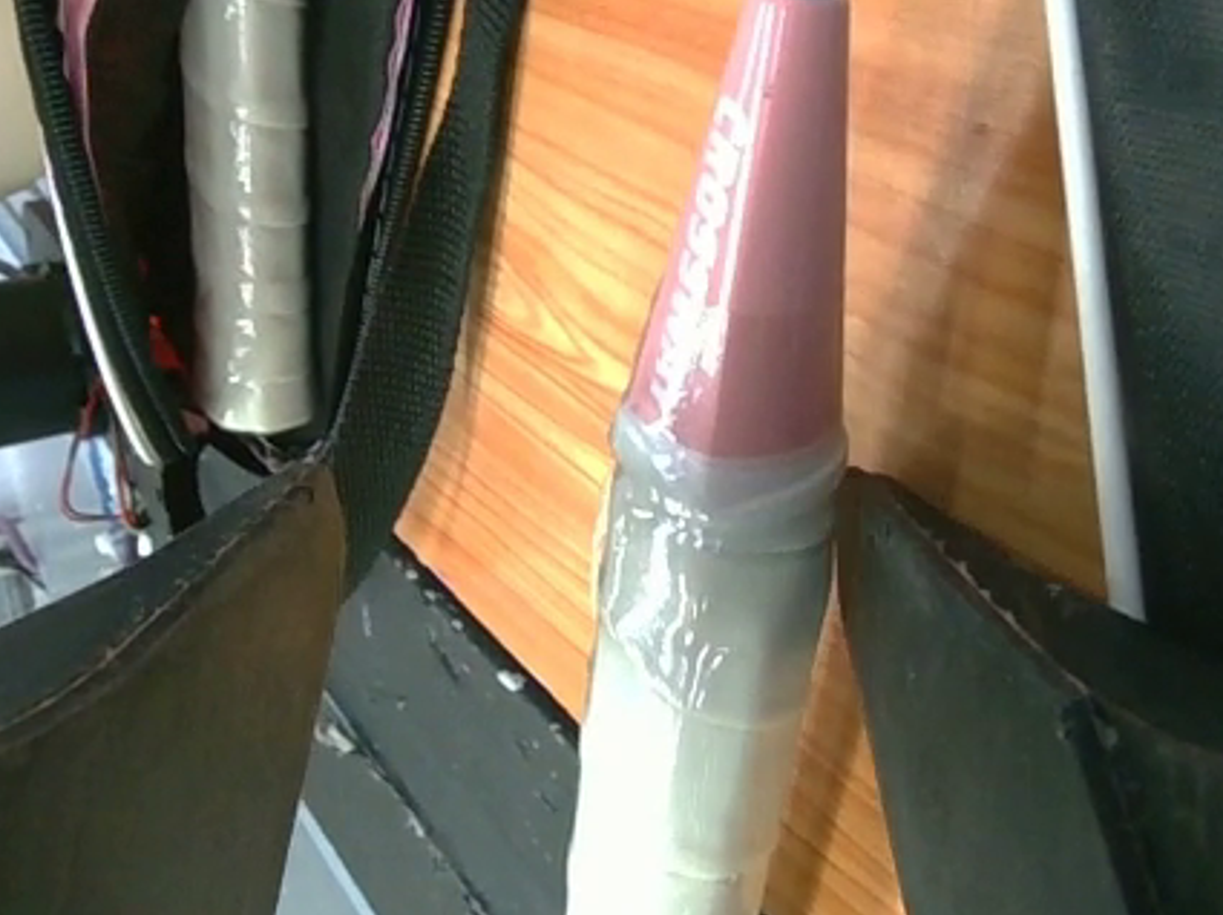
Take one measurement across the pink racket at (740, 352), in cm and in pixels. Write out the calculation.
Actual size ~ 2.1 cm
Edge pixels: (639, 343), (843, 363)
Size in the image = sqrt((843 - 639)**2 + (363 - 343)**2) = 205 px
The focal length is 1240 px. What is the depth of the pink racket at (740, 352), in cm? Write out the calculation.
Distance = focal length * actual size / size in the image = 1240 * 2.1 / 205 = 12.7 cm
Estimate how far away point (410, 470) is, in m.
0.258
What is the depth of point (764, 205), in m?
0.114
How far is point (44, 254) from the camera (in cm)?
53.9
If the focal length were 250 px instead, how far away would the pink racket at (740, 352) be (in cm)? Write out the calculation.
Distance = focal length * actual size / size in the image = 250 * 2.1 / 205 = 2.6 cm
